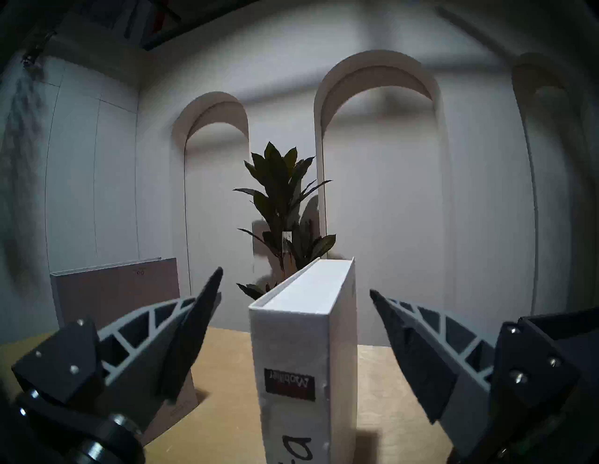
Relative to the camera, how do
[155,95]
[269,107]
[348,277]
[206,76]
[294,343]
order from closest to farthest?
[294,343] → [348,277] → [269,107] → [206,76] → [155,95]

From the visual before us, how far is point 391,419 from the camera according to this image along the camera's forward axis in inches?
12.35

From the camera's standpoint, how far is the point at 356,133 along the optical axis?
5.115 feet

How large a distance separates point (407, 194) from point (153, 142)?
7.014ft

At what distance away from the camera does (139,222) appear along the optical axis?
1970 millimetres

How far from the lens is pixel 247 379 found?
444mm

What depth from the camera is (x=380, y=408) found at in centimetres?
34.1

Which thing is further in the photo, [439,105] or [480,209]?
[439,105]

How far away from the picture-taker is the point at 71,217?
140.6 cm

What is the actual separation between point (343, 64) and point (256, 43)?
72.4 centimetres

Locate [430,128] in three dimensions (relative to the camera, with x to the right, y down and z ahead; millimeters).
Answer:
(888, -699, 1401)

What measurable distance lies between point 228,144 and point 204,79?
57.6 centimetres

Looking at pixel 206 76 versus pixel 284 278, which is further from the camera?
pixel 206 76

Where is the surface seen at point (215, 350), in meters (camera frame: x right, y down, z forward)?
(-0.208, 0.303, 0.561)

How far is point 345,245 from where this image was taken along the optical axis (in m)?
1.61

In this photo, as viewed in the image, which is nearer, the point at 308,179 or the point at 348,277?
the point at 348,277

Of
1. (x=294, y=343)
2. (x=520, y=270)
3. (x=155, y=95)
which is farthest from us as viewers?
(x=155, y=95)

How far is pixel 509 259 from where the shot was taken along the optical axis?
112.0 centimetres

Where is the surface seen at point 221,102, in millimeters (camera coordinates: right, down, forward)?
(-649, -1134, 1862)

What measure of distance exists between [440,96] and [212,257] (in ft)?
6.72

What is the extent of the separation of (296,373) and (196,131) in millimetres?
2322

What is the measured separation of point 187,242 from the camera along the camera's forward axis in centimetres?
204.6

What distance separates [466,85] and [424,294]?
1.34 meters
